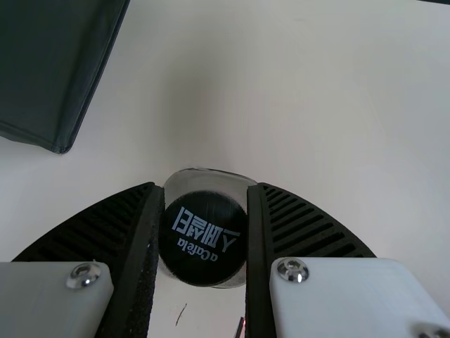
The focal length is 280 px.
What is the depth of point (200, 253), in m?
0.112
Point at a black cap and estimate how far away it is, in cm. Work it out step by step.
Location: (204, 225)
Edges: (203, 191), (203, 285)
Span in the image = 285 - 191 = 94 px
True span ≈ 3.8 cm
Depth = focal length × true span / span in the image = 280 × 3.8 / 94 = 11.3 cm
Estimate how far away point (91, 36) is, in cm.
30.4
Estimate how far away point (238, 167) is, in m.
0.288
